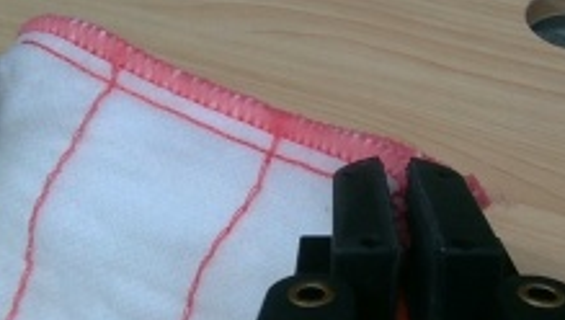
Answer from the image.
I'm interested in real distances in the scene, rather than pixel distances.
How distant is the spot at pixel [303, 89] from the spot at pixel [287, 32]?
About 4.4 cm, straight-line.
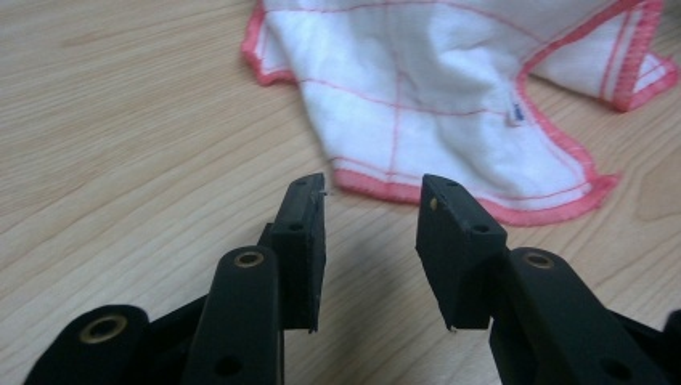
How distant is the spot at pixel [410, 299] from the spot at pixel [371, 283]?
About 1.4 cm, straight-line.
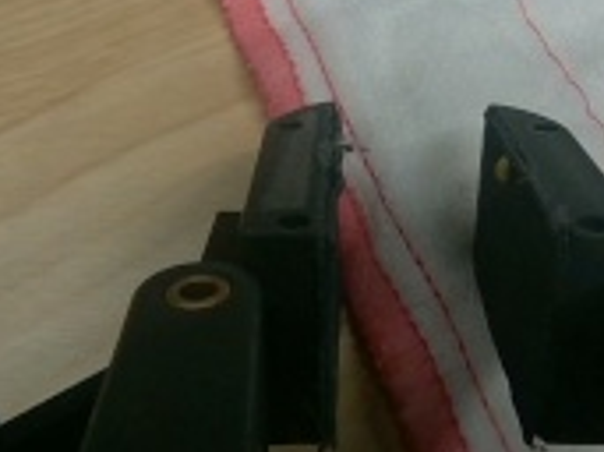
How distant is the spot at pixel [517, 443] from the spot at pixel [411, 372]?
About 1.6 cm, straight-line.
